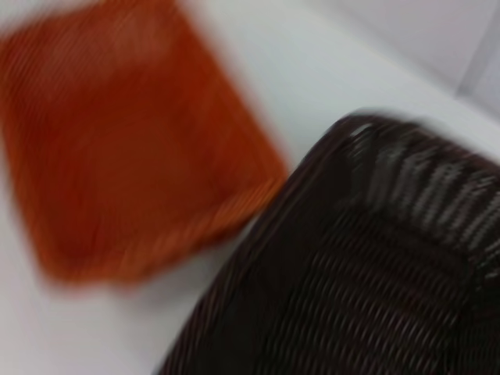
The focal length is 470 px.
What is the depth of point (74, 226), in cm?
42.5
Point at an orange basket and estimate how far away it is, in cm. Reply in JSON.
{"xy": [133, 141], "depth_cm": 49.7}
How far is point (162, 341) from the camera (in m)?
0.393
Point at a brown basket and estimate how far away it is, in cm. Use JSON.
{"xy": [368, 265], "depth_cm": 40.9}
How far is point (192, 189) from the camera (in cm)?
46.1
